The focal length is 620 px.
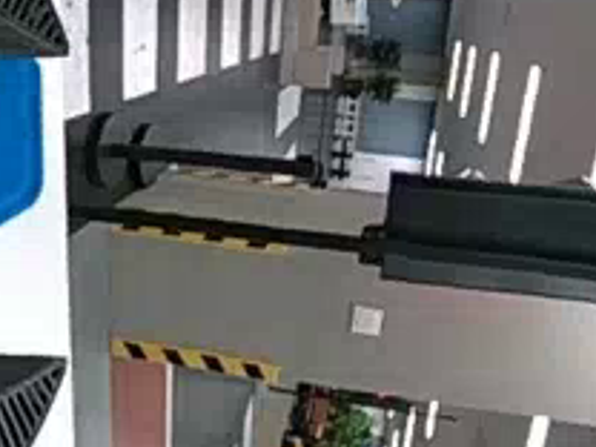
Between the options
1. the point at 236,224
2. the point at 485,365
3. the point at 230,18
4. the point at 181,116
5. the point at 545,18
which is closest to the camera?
the point at 236,224

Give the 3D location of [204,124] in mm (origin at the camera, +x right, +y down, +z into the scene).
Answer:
(-625, -664, 4119)

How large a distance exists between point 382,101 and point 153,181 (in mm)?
10131

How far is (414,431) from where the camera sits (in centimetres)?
1056.9

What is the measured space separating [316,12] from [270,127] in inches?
76.54

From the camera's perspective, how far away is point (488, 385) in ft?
8.932

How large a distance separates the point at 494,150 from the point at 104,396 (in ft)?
19.540

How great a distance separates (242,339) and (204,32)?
1973mm

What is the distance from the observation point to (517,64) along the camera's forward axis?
23.914 feet

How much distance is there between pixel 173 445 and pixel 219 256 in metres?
2.135

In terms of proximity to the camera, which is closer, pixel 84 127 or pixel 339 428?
pixel 84 127

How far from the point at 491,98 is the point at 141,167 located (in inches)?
239.84

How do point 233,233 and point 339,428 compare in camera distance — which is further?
point 339,428

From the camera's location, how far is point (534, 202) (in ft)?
5.909

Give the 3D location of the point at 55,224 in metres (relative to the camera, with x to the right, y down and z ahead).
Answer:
(-0.279, 0.001, 0.707)

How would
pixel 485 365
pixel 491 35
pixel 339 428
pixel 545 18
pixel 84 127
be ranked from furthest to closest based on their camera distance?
pixel 339 428, pixel 491 35, pixel 545 18, pixel 485 365, pixel 84 127

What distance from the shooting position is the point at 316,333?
9.039 ft

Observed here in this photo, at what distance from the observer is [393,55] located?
12562 mm

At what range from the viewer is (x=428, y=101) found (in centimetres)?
1263.2

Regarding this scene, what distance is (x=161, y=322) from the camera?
2.835 m

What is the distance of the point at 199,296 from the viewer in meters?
2.775

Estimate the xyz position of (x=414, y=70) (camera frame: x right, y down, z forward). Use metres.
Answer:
(2.350, -3.135, 12.619)

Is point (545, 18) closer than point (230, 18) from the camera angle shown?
No
